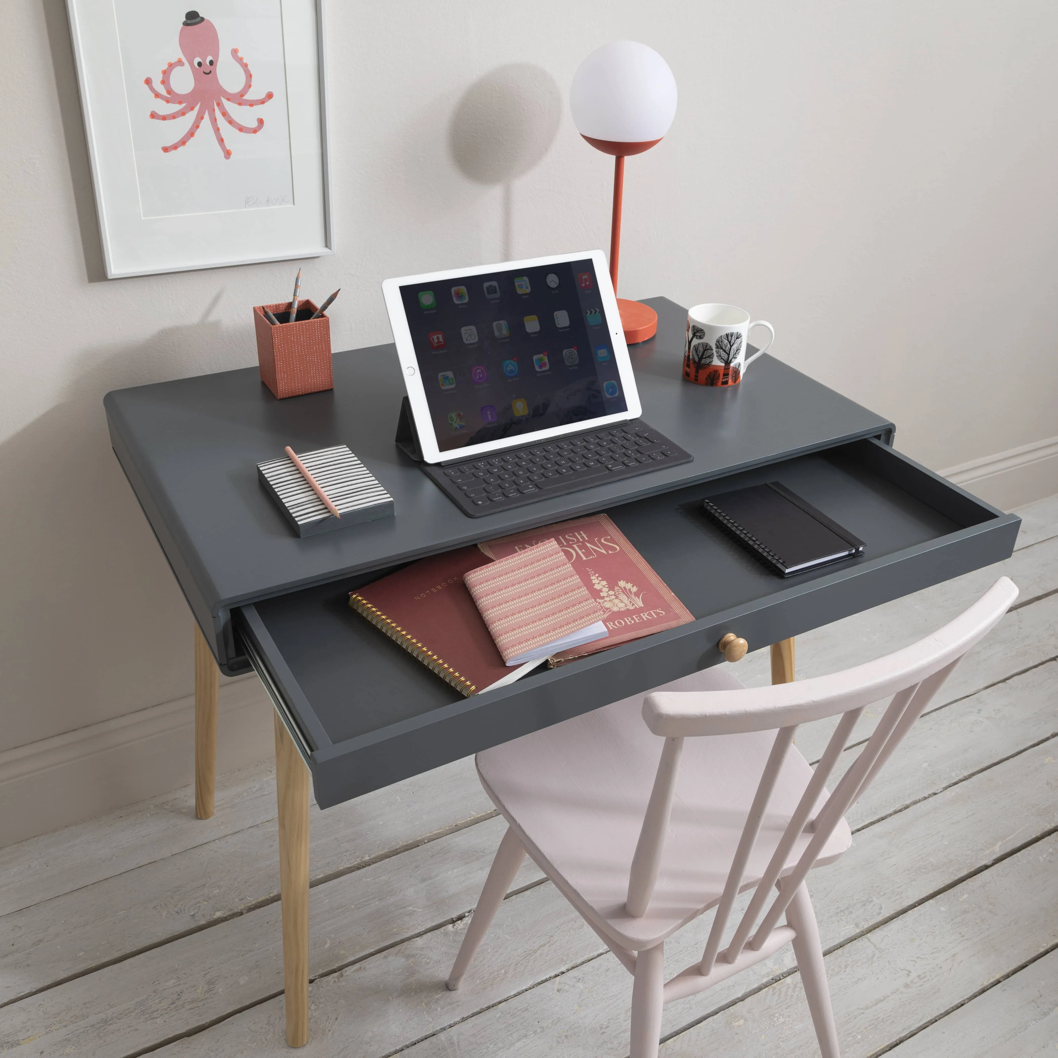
To fit around the english gardens book, the fingers should spread 18 cm.
The distance separating the black spiral notebook located at (781,528) and the grey tablet keyboard located at (555,468) is roughly 31 cm.
The real-world length of the grey tablet keyboard comes to approximately 31 cm.
